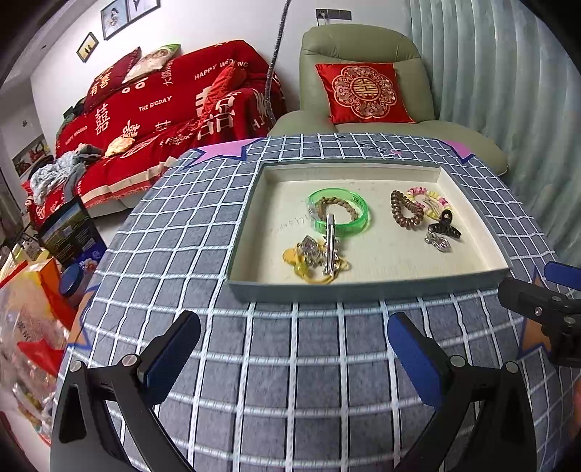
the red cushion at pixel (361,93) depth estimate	814 mm.
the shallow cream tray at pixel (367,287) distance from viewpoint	169 mm.
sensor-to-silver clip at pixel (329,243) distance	220 mm.
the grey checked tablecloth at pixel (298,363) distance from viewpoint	161 mm.
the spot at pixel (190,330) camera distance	92 mm.
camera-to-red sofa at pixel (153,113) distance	1178 mm.
